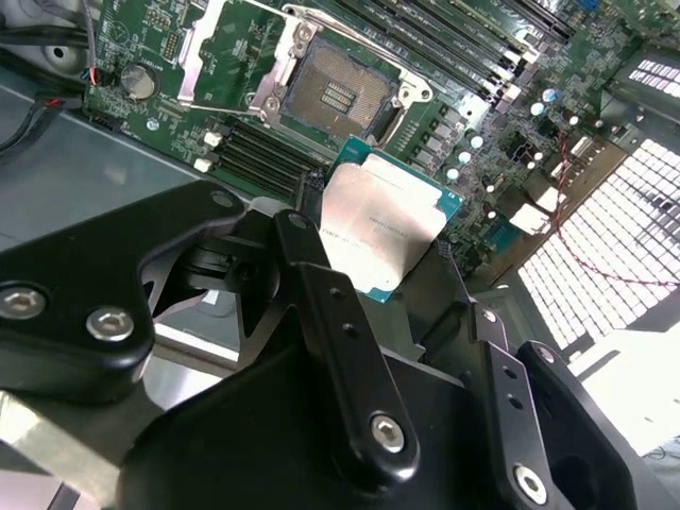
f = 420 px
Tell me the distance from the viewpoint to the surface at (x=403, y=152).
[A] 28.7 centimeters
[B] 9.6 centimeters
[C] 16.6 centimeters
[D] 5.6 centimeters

A

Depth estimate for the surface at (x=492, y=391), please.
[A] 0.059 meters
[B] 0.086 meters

B

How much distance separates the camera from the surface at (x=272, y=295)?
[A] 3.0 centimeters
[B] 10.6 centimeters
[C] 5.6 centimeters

B

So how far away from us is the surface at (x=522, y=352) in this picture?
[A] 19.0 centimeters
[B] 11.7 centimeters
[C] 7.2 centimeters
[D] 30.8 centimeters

B

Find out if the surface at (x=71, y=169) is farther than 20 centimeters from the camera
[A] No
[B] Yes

B

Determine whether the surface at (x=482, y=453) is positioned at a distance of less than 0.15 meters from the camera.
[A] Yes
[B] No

A

